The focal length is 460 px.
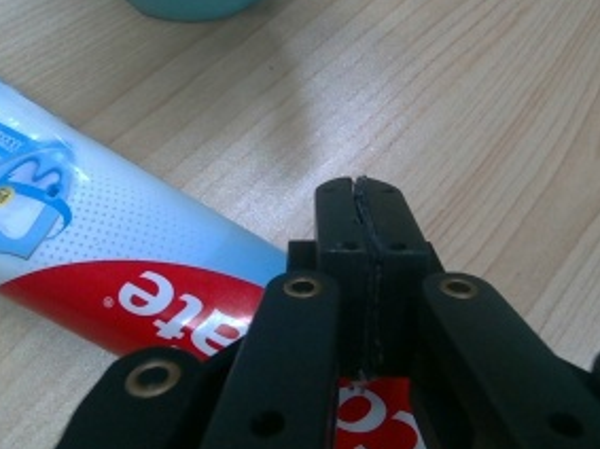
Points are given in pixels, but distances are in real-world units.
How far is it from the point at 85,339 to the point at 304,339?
7.2 cm

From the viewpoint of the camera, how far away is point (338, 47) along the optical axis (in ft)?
0.538

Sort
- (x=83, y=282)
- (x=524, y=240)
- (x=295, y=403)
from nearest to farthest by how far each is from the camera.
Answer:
(x=295, y=403), (x=83, y=282), (x=524, y=240)

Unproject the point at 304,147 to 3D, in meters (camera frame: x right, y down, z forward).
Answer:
(0.002, -0.025, 0.149)

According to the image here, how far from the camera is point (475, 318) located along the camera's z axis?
6.7 cm

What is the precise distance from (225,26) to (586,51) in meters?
0.140

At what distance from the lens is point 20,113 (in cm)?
12.2

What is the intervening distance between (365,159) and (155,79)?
0.074 metres

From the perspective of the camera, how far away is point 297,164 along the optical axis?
0.482ft

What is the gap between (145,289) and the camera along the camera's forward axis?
102 mm

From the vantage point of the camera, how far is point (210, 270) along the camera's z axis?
10.5 centimetres

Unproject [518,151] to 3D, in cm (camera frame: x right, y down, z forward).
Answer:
(7.6, -2.5, 15.5)

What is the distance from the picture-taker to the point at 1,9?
15.7 centimetres

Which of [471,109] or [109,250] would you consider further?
[471,109]

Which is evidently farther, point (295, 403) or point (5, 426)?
point (5, 426)

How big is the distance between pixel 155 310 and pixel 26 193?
42 millimetres

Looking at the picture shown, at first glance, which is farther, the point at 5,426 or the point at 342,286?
the point at 5,426

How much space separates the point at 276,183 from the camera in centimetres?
14.4

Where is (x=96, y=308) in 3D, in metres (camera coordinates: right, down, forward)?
(-0.045, 0.019, 0.103)

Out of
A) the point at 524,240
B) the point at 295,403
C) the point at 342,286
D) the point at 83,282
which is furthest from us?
the point at 524,240

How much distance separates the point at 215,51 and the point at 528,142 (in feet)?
0.374

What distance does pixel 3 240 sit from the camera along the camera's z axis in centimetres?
10.6

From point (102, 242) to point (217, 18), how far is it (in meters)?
0.096
